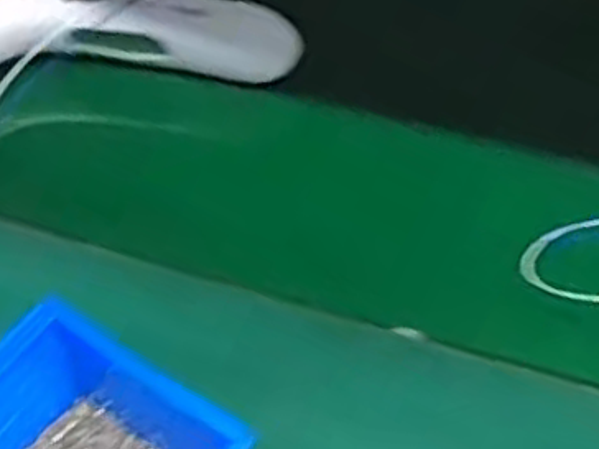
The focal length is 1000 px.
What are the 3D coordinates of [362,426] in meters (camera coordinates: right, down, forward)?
(0.028, 0.092, 0.451)

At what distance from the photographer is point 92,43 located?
0.558 meters

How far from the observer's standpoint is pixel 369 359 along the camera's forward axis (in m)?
0.474

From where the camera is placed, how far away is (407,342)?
0.477 m

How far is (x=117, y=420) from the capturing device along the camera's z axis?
1.400ft

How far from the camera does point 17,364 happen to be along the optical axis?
1.267 feet

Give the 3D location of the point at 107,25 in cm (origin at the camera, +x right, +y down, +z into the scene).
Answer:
(-10.1, -10.2, 52.9)

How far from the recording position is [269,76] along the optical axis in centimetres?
55.7

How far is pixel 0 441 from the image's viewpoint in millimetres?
398

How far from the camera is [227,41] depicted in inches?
21.28

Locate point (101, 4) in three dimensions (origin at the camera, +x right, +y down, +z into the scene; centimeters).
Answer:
(-10.6, -11.6, 54.0)

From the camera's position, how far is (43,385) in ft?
1.331
